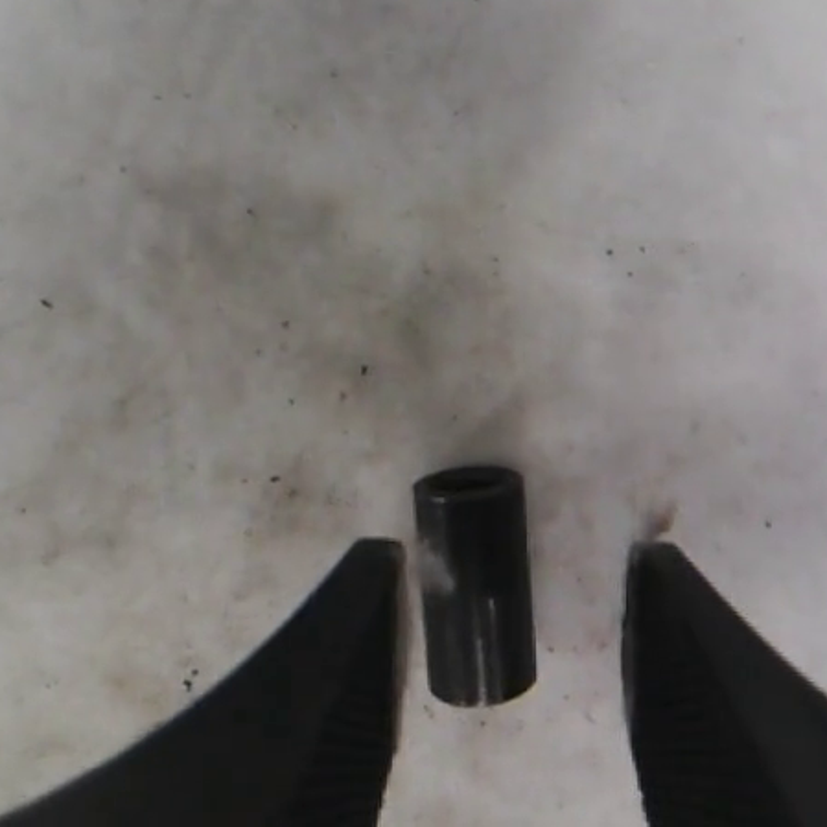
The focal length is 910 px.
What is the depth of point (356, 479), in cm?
15.5
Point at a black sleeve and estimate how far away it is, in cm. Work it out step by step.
Location: (476, 588)
Edges: (467, 466), (482, 703)
Span in the image = √((482 − 467)² + (703 − 466)²) = 237 px
Real span ≈ 3.7 cm
Depth = focal length × real span ÷ span in the image = 910 × 3.7 ÷ 237 = 14.2 cm
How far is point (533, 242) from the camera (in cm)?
15.2
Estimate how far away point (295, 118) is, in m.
0.15
